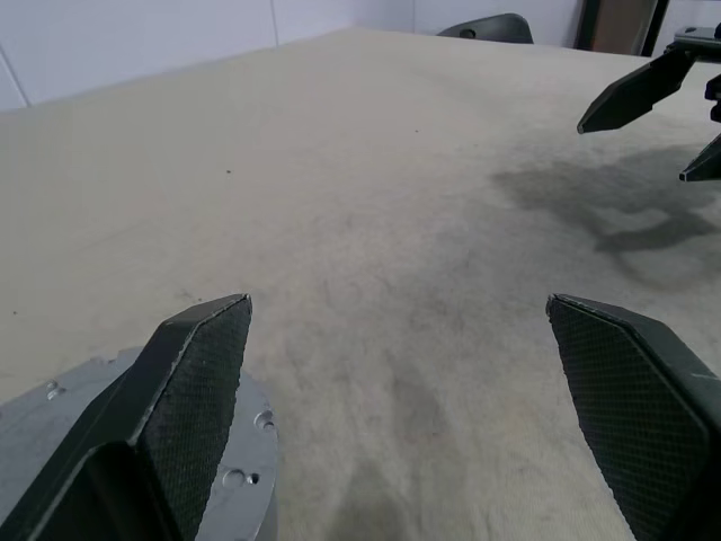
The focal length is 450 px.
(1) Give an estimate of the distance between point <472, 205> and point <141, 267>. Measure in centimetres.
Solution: 21.3 centimetres
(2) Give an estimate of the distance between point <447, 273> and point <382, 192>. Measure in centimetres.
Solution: 10.5 centimetres
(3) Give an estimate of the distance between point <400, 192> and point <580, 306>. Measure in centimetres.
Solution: 23.8 centimetres
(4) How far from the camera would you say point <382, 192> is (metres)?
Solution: 0.320 metres
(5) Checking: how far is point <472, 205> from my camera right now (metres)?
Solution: 0.297 metres
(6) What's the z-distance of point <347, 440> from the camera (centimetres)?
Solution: 16.7 centimetres
